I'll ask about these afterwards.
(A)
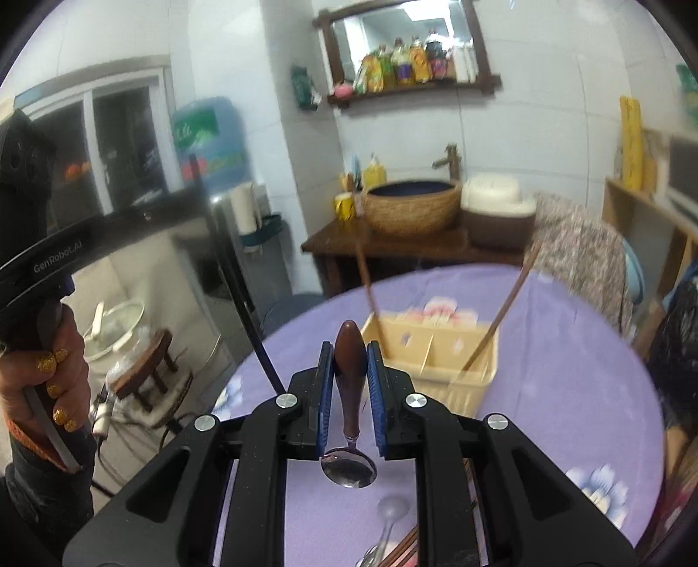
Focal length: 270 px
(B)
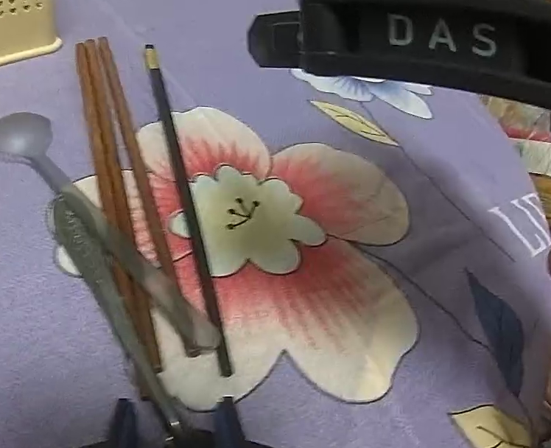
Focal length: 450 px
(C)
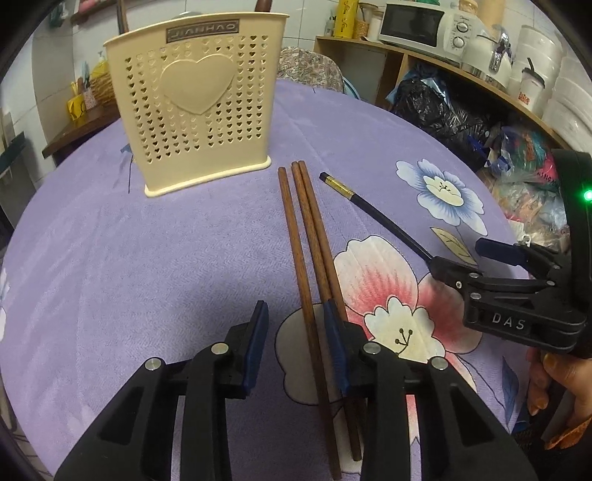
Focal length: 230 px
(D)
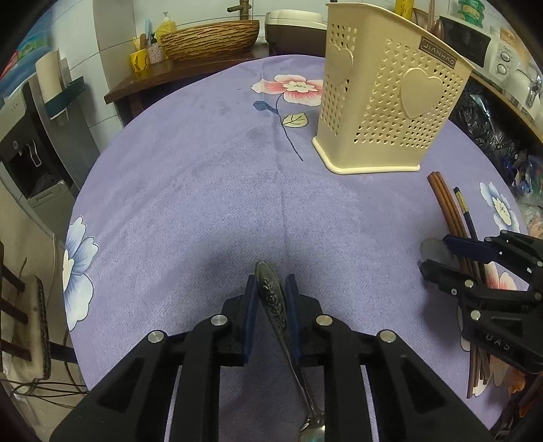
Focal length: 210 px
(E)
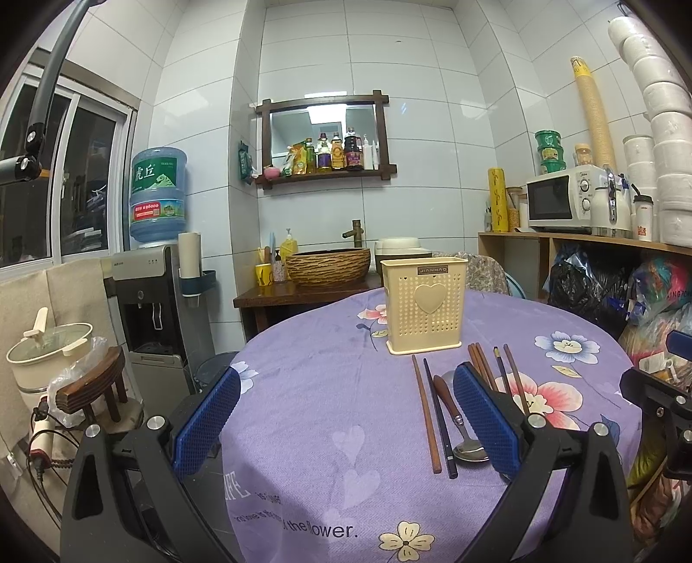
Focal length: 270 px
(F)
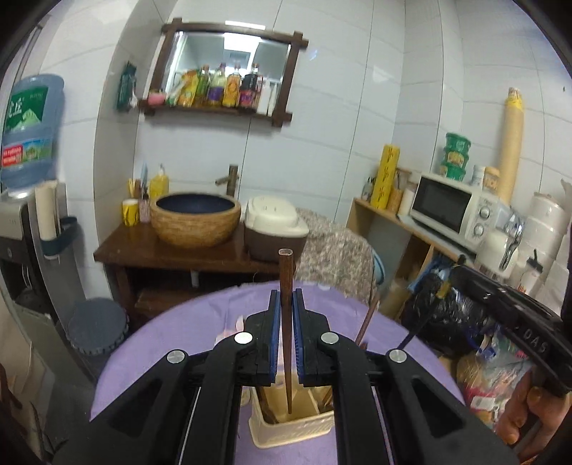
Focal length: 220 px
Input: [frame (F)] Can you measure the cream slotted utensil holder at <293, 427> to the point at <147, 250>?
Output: ~0.745 m
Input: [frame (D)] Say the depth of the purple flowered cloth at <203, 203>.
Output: 0.161 m or so.
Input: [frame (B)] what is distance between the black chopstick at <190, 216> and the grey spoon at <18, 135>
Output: Roughly 0.102 m in a straight line.
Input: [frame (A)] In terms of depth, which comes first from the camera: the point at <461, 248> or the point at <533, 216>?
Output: The point at <533, 216> is in front.
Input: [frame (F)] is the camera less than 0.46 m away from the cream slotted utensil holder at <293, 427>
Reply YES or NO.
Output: YES
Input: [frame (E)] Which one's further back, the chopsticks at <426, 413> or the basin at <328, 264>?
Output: The basin is deeper.
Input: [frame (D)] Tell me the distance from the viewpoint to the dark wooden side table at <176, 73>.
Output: Depth: 0.478 m.
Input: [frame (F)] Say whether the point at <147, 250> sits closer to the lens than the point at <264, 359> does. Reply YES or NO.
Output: NO
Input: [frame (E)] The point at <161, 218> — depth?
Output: The camera is 0.815 m from the point at <161, 218>.
